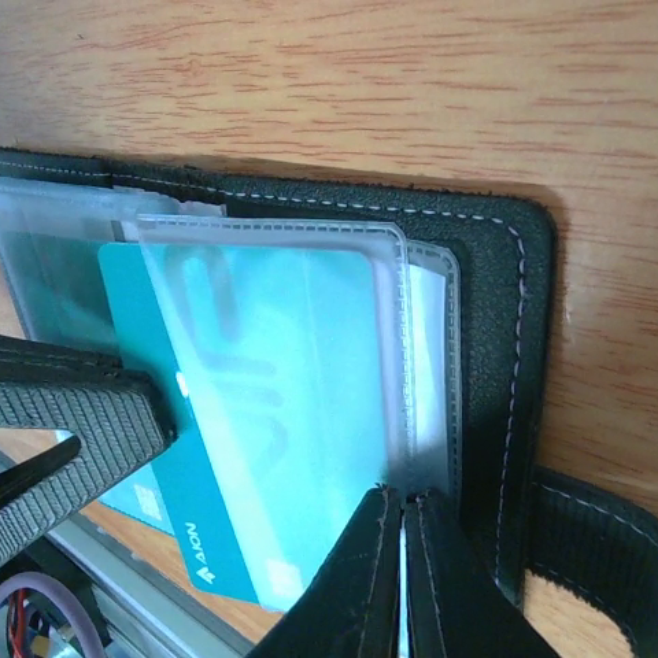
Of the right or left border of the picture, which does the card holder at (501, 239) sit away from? Left
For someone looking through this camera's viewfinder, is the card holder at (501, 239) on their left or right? Right
